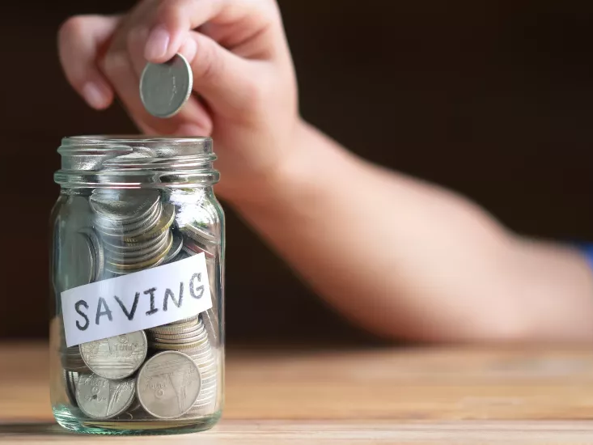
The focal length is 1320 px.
The span of the glass jar at x=137, y=286 from edge to edge is 6 centimetres.
End to end, the silver coin at x=123, y=202 spans about 2 centimetres.
Tip to tip, the glass jar at x=137, y=286 measures about 10 centimetres.
A gripper closing on the coin inside jar at x=168, y=384 needs an opening of about 2 centimetres.
